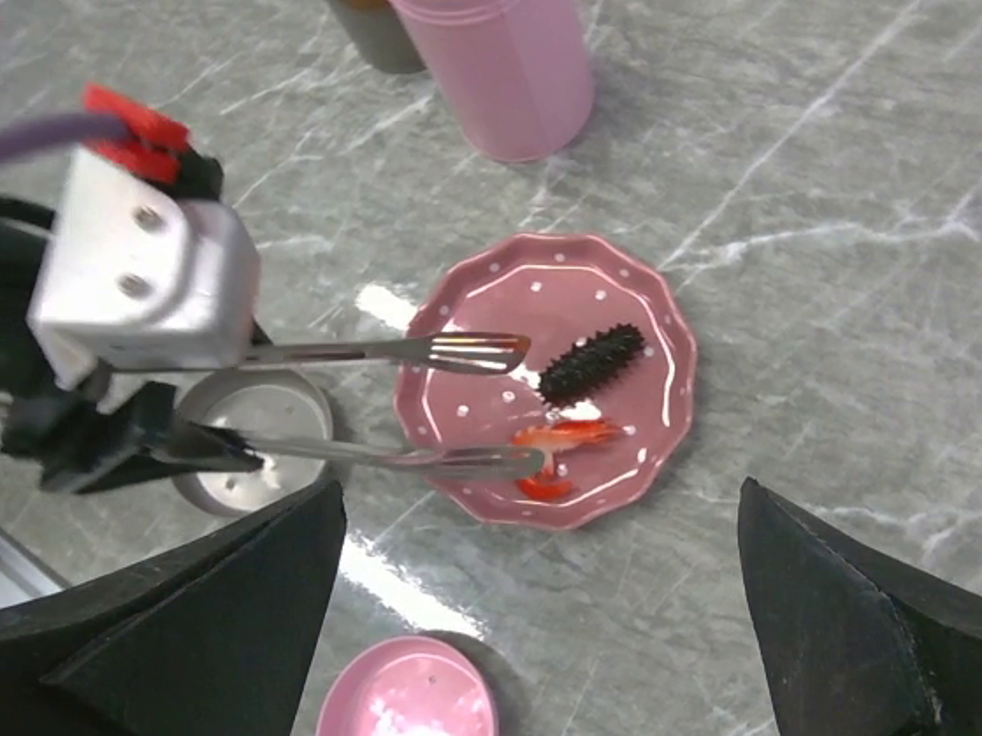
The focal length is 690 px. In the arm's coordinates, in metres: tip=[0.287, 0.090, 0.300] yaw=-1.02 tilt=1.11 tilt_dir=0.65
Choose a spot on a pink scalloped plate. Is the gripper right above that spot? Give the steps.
Pink scalloped plate: at (663, 408)
Going straight down, the gripper lands at: (648, 547)
Gap right in the image ≈ 0.012 m
Gap up in the image ≈ 0.085 m
Image right, in the arm's axes = (cos(yaw), sin(yaw)) = (cos(-1.02), sin(-1.02)) = (0.523, -0.852)
Image up, in the arm's axes = (-sin(yaw), cos(yaw)) = (0.852, 0.523)
Move = gap right · image right + gap up · image up = 0.012 · (0.523, -0.852) + 0.085 · (0.852, 0.523) = (0.079, 0.034) m
Goal = tip + move = (0.287, 0.090) + (0.079, 0.034) = (0.366, 0.124) m
Length of the move = √(0.079² + 0.034²) = 0.086 m
Lined up (within 0.02 m)? 0.086 ≥ 0.02, so no
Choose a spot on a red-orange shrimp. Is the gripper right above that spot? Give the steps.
Red-orange shrimp: at (571, 432)
Going straight down, the gripper lands at: (648, 547)
Gap right in the image ≈ -0.043 m
Gap up in the image ≈ 0.069 m
Image right, in the arm's axes = (cos(yaw), sin(yaw)) = (cos(-1.02), sin(-1.02)) = (0.523, -0.852)
Image up, in the arm's axes = (-sin(yaw), cos(yaw)) = (0.852, 0.523)
Move = gap right · image right + gap up · image up = -0.043 · (0.523, -0.852) + 0.069 · (0.852, 0.523) = (0.036, 0.073) m
Goal = tip + move = (0.287, 0.090) + (0.036, 0.073) = (0.323, 0.163) m
Length of the move = √(0.036² + 0.073²) = 0.081 m
Lined up (within 0.02 m)? 0.081 ≥ 0.02, so no
